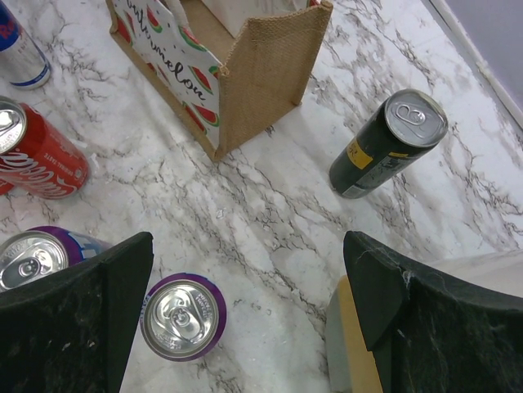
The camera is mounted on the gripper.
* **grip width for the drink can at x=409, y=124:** 53 mm
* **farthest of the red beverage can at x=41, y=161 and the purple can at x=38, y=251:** the red beverage can
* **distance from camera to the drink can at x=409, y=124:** 261 mm
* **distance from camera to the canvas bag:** 269 mm
